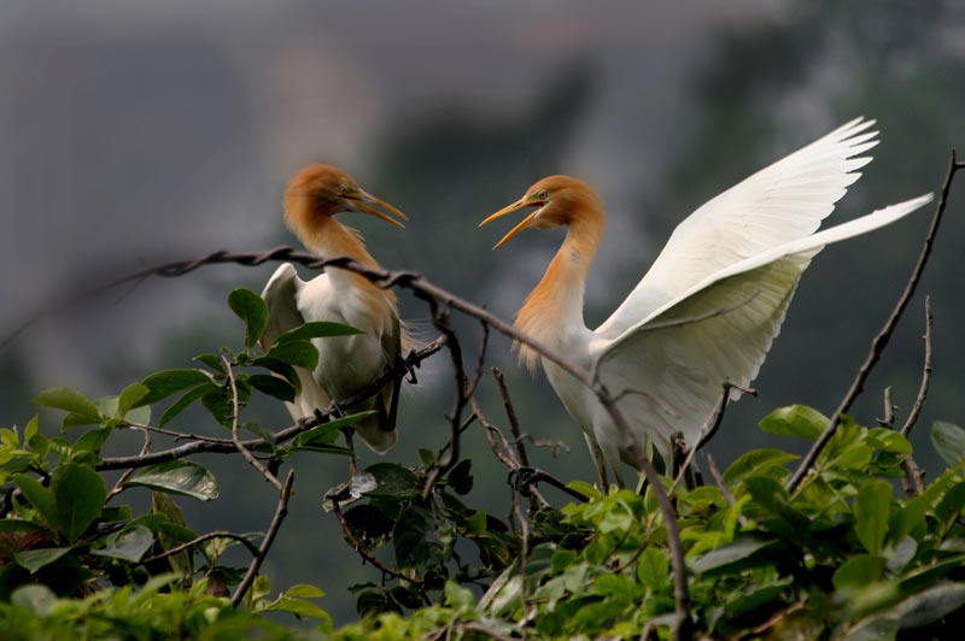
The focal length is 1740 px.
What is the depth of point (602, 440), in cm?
220.6
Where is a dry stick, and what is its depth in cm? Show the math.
Position in the image: (278, 437)
Edge pixels: (99, 469), (444, 343)
Span in pixels = sqrt((444 - 99)**2 + (469 - 343)**2) = 367 px
Real span ~ 33.9 cm
Depth = focal length * real span / span in pixels = 1740 * 33.9 / 367 = 160.7 cm
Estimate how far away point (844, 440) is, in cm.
132.7
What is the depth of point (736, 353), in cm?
199.1
